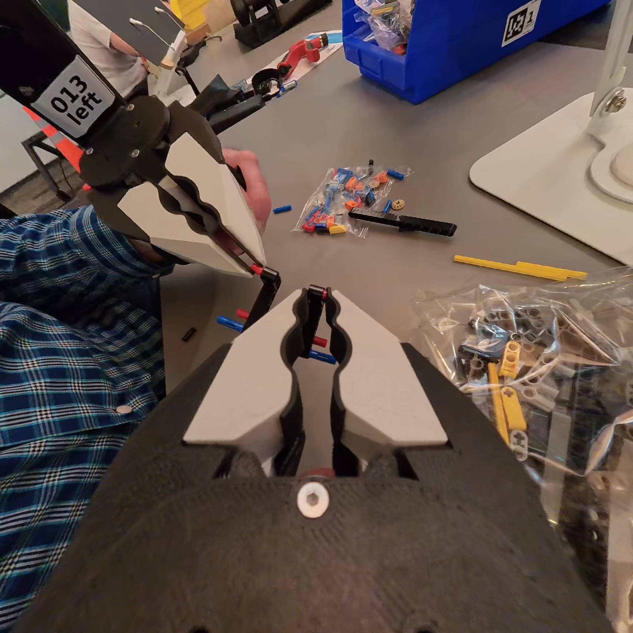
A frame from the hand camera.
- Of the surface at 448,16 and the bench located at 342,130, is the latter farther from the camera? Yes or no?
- yes
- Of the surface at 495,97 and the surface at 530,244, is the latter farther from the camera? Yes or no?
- no
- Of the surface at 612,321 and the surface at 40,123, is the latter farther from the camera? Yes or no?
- yes
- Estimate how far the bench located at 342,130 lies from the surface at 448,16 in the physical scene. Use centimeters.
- approximately 15.4 centimeters
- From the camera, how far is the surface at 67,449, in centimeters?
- approximately 16.9 centimeters
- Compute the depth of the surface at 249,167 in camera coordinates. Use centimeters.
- approximately 19.6 centimeters
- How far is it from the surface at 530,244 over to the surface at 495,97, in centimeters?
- approximately 22.9 centimeters
